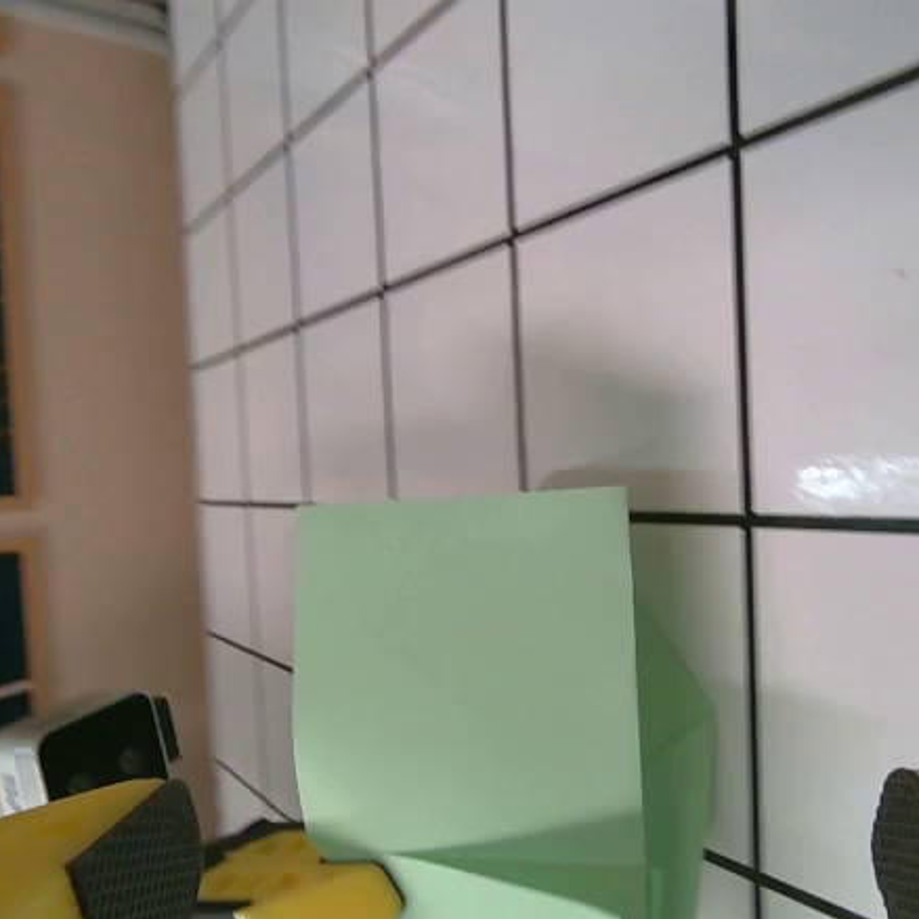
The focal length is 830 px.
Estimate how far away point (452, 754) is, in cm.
21.4
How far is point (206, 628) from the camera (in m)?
0.65
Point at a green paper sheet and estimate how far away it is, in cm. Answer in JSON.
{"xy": [506, 733], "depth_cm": 21.0}
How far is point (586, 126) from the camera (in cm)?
26.5
